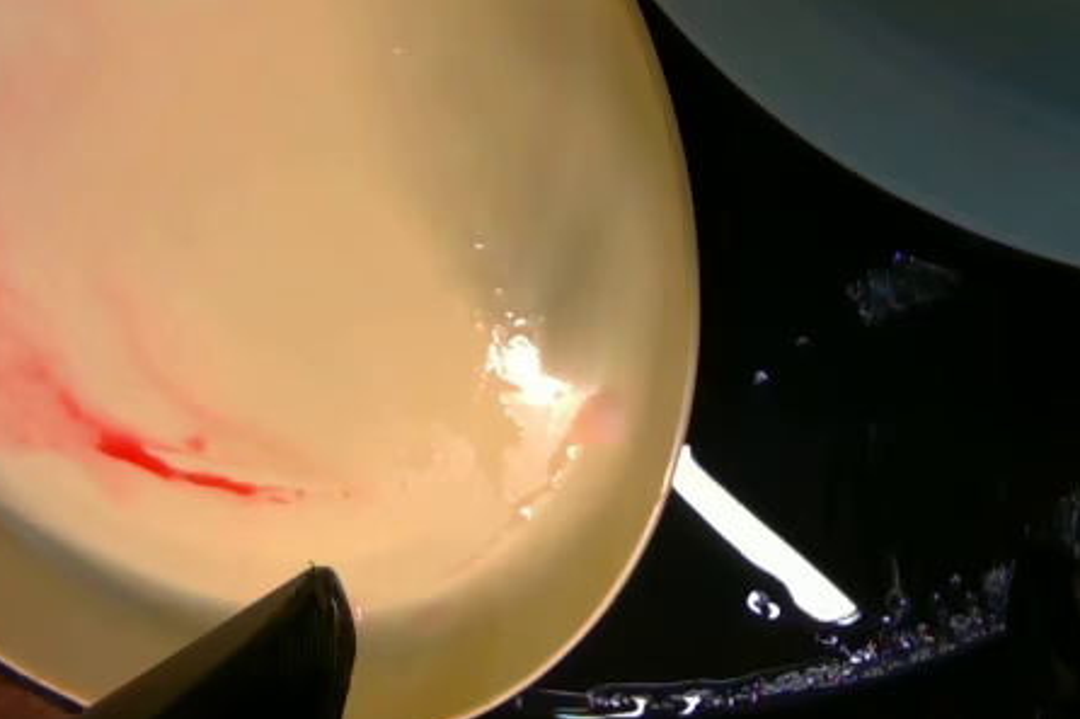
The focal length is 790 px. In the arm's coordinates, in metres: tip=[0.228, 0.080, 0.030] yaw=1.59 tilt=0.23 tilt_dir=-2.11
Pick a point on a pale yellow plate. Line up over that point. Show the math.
Pale yellow plate: at (294, 243)
Where the gripper would land: (703, 470)
Offset right in the picture ≈ -0.068 m
Offset up in the picture ≈ 0.036 m
Picture right, in the arm's axes = (cos(yaw), sin(yaw)) = (cos(1.59), sin(1.59)) = (-0.019, 1.000)
Picture up, in the arm's axes = (-sin(yaw), cos(yaw)) = (-1.000, -0.019)
Move = offset right × picture right + offset up × picture up = -0.068 × (-0.019, 1.000) + 0.036 × (-1.000, -0.019) = (-0.035, -0.069) m
Goal = tip + move = (0.228, 0.080) + (-0.035, -0.069) = (0.193, 0.011) m
Distance to move = √((-0.035)² + (-0.069)²) = 0.077 m
Lined up to begin with (within 0.02 m)? 0.077 ≥ 0.02, so no
